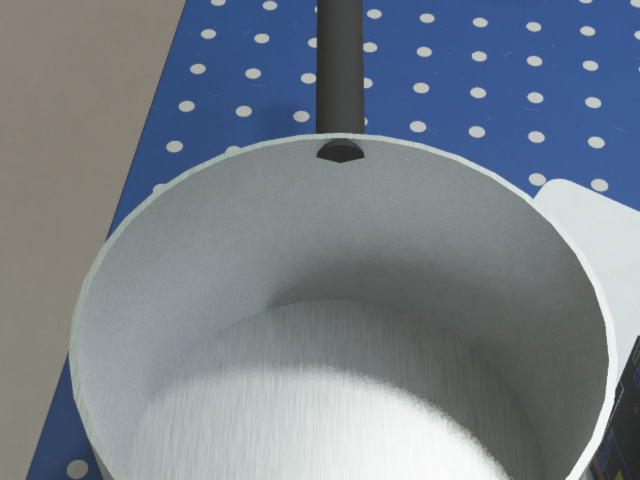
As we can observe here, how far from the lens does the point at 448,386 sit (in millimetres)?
495

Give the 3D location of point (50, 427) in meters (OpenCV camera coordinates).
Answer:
(-0.126, 0.088, 0.484)

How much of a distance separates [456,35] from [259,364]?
11.23 inches

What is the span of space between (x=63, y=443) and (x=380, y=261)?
0.562 feet

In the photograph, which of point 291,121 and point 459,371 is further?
point 291,121

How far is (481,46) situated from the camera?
669 mm

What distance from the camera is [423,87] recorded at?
0.642m

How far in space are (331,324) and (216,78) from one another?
0.204 m

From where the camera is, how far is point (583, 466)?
345mm

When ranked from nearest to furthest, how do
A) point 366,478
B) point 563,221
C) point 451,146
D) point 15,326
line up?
point 366,478, point 563,221, point 451,146, point 15,326

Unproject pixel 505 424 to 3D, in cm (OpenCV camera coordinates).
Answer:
(8.6, 8.6, 48.2)

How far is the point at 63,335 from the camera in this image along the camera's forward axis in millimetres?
1572

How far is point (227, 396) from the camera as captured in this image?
491 mm

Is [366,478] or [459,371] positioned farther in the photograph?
[459,371]

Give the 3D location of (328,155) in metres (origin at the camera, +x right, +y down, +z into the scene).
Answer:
(0.004, -0.037, 0.452)

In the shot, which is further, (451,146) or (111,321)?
(451,146)

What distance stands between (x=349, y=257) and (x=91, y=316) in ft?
0.488

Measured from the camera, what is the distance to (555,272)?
0.424 m

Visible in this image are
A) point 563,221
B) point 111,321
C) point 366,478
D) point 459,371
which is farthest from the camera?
point 563,221

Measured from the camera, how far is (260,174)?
1.488 feet

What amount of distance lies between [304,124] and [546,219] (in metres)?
0.234

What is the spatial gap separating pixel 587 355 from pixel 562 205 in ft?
0.615

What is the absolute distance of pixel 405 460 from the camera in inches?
18.49
